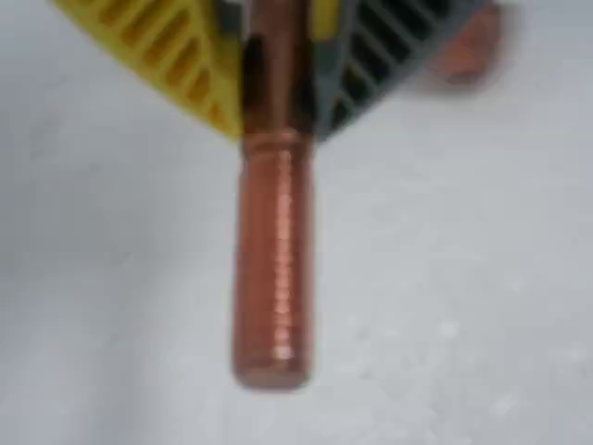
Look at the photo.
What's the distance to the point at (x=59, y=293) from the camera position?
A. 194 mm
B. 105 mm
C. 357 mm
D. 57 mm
A.
